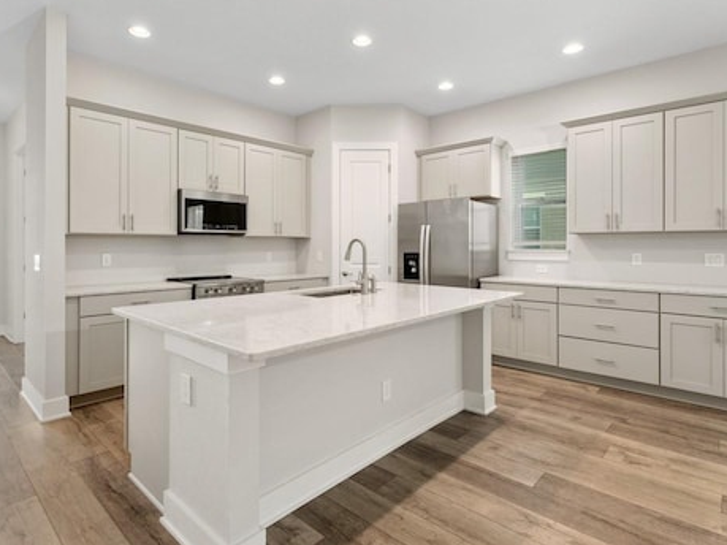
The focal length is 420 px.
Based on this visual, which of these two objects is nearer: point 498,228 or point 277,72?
point 277,72

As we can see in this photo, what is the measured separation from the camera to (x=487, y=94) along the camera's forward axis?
4839 mm

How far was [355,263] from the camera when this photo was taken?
5178mm

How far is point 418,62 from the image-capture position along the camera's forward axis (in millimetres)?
3966

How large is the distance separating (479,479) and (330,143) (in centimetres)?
402

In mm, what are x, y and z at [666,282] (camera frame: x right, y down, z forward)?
(2754, 87, 4061)

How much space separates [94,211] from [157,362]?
2259 mm

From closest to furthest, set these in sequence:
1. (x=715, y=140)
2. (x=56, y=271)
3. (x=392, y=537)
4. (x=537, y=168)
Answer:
(x=392, y=537) < (x=56, y=271) < (x=715, y=140) < (x=537, y=168)

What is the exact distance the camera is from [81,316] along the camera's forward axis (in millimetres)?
3147

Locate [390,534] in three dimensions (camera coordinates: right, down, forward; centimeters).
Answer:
(11, 114, 188)

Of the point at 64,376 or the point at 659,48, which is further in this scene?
the point at 659,48

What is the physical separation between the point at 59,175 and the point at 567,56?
437 cm

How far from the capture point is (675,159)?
3.78m

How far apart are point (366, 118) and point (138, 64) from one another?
8.31 feet

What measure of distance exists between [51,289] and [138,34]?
213 cm

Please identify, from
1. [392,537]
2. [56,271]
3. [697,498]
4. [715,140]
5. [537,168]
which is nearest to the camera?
[392,537]

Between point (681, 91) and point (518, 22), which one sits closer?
point (518, 22)

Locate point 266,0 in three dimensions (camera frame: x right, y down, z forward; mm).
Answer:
(-693, -1929, 2912)

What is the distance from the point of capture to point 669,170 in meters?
3.82

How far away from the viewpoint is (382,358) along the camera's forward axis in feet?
8.32

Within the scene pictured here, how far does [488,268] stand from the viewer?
4.82m

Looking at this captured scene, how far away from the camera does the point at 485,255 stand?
477cm

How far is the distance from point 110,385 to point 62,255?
1.11 meters
